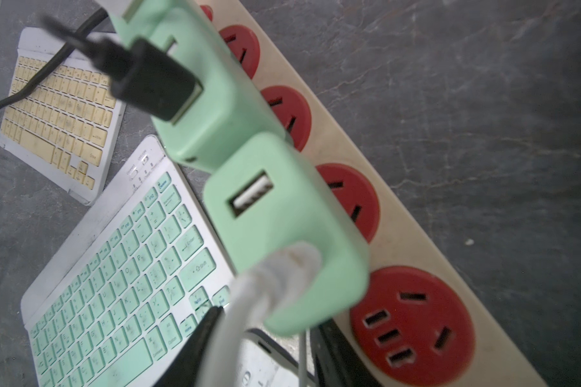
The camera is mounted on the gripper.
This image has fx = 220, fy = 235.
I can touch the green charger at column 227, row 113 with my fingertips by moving 10mm to the left, 80mm up and 8mm back.
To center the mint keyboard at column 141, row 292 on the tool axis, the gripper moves 95mm to the left and 47mm down.
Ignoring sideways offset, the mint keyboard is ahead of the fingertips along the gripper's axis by 51mm.
